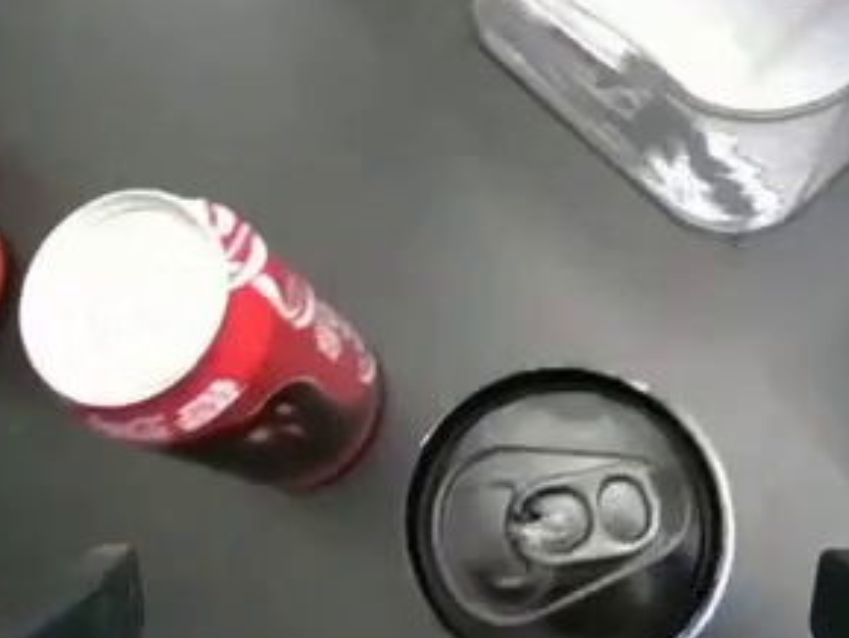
Prompt: Does the red soda can seen at <204, 360> measure wider than 3 cm? (Y/N)
Response: Y.

Prompt: Is it left or right that the red soda can seen at <204, 360> needs to move in order to be horizontally centred in the image?
Response: right

